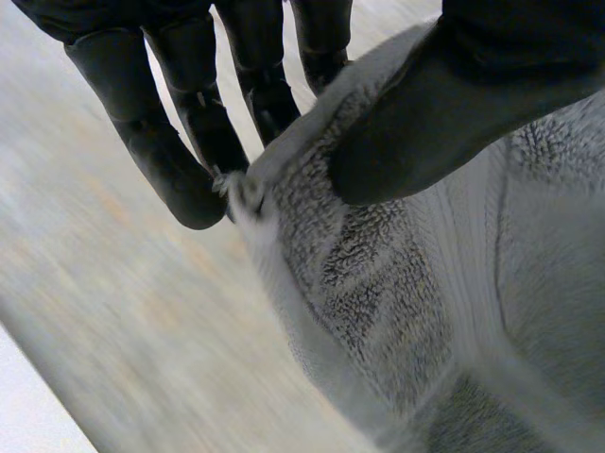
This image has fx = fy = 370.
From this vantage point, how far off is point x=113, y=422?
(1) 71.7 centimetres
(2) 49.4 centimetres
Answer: (2)
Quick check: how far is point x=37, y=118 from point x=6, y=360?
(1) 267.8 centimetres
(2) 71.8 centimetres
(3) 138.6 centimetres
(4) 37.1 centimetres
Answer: (4)
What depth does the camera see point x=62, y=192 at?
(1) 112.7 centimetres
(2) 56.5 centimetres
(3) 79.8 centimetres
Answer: (2)
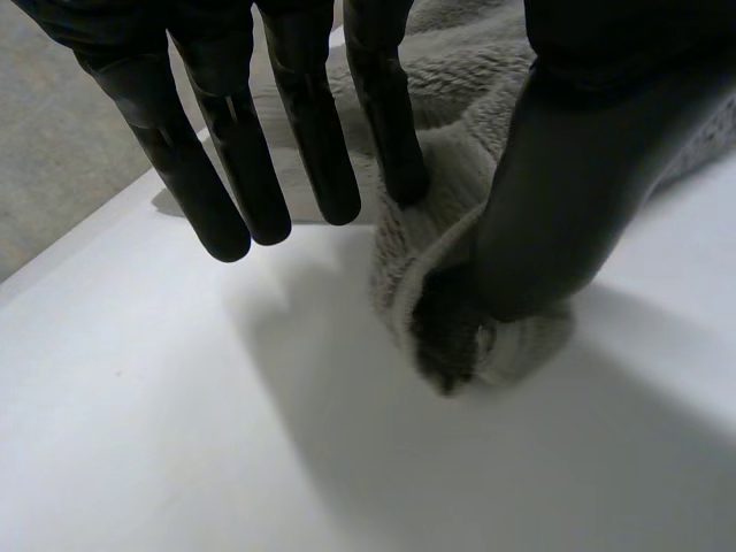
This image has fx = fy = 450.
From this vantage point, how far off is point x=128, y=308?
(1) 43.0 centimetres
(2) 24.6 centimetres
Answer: (2)
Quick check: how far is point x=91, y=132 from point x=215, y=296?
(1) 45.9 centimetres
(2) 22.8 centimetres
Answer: (1)
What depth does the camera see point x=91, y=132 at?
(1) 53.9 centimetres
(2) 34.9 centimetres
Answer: (1)
